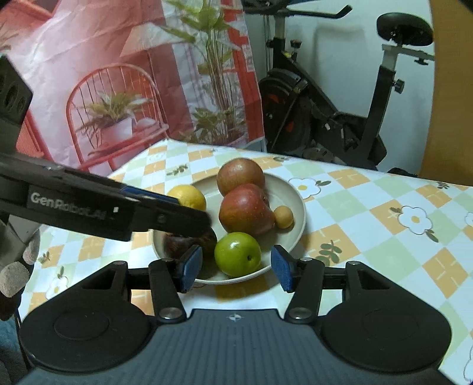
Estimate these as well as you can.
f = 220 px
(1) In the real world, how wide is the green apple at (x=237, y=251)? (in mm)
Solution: I'd estimate 45 millimetres.
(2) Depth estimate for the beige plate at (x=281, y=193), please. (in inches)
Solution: 11.7 inches or so.
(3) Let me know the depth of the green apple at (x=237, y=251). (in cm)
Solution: Around 20.0 centimetres.
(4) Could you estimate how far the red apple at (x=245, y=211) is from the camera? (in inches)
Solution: Around 8.8 inches.
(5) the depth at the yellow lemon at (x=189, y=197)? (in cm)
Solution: 26.5 centimetres or so.
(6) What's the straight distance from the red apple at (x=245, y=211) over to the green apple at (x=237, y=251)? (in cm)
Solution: Best guess: 4.3 centimetres.
